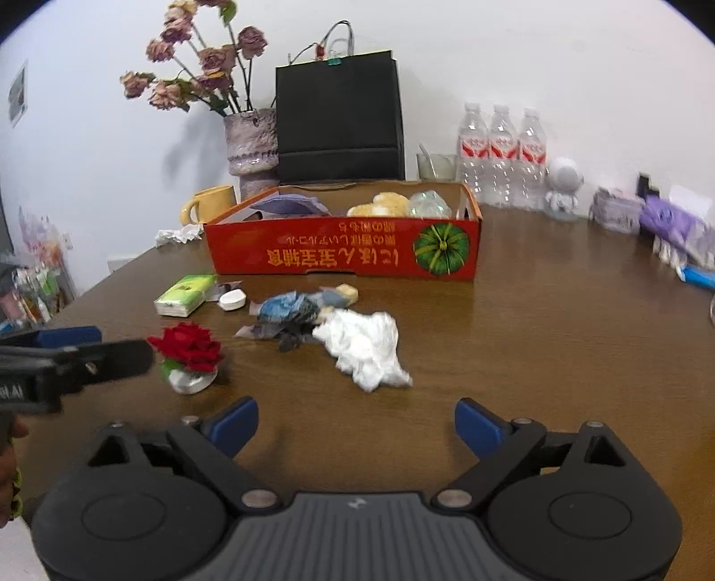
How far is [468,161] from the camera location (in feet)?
1.932

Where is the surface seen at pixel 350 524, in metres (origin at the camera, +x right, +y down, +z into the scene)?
(-0.001, 0.035, 0.049)

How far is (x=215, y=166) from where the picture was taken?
78.8cm

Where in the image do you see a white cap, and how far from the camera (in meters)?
(233, 300), 0.321 meters

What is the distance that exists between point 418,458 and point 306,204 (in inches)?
14.23

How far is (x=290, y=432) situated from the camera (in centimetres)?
19.5

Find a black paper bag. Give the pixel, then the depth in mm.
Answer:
(340,119), 555 mm

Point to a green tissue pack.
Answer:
[186,295]

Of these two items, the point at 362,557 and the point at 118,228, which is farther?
the point at 118,228

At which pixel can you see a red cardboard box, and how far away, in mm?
(344, 257), 358 mm

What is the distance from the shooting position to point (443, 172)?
639 mm

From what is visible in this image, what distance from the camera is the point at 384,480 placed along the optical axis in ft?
0.534

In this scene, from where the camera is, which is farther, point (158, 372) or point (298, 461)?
point (158, 372)

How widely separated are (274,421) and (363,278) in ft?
0.669

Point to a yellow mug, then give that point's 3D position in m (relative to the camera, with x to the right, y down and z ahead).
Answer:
(210, 204), at (-0.307, -0.246, 0.613)

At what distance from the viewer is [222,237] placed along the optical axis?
37.4 cm

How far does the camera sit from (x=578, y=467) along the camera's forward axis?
0.190 feet

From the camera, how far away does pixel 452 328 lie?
0.276 meters

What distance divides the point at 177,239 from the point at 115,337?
334 millimetres

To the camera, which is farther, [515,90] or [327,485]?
[515,90]

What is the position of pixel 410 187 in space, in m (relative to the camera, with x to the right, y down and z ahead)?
(0.084, -0.218, 0.504)

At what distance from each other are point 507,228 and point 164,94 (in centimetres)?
71.2
